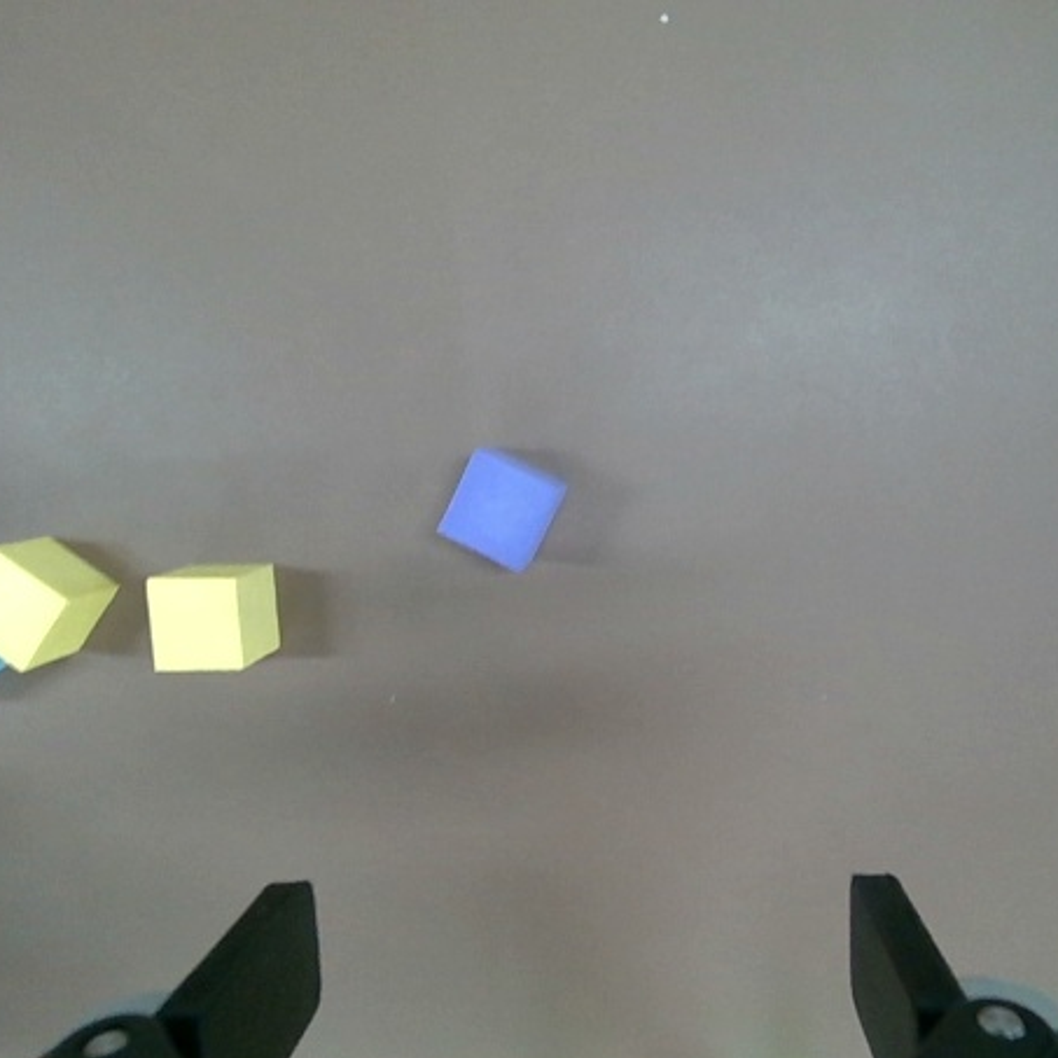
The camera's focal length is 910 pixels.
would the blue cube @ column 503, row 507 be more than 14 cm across no
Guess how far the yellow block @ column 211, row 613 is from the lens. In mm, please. 589
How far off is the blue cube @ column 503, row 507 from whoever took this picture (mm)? 571
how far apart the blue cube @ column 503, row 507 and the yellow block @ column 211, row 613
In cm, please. 20.7
